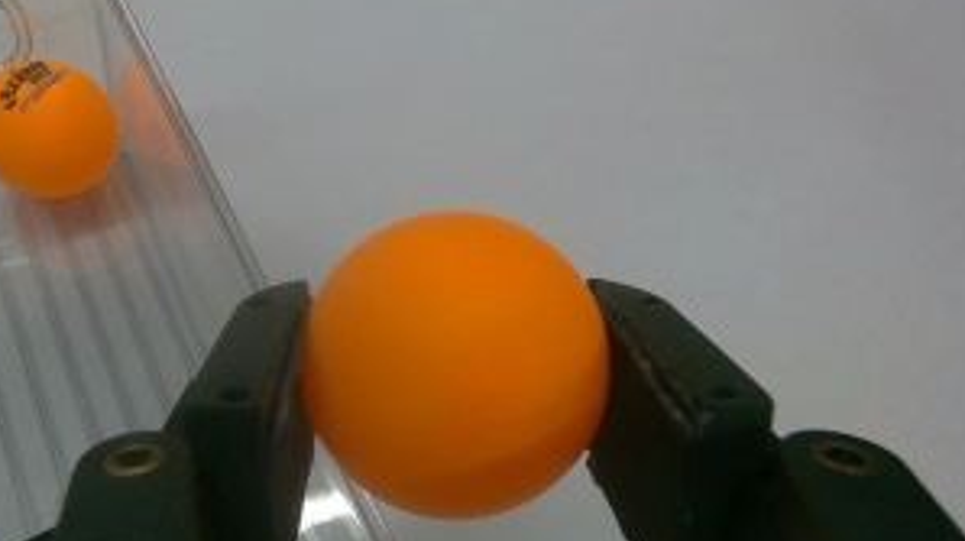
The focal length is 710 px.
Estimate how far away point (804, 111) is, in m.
0.323
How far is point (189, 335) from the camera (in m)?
0.208
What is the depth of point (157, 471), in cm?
6.6
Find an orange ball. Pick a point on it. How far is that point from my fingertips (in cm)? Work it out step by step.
Where the fingertips would meet: pixel (439, 341), depth ≈ 11.4 cm
Orange ball: pixel (43, 124), depth ≈ 19.2 cm
Forward = object depth - fingertip depth = 19.2 - 11.4 = 7.8 cm
Right of the fingertips ≈ -10.2 cm
Down from the fingertips ≈ -5.4 cm
Distance = √(forward² + right² + down²) = √(7.8² + (-10.2)² + (-5.4)²) = 13.9 cm
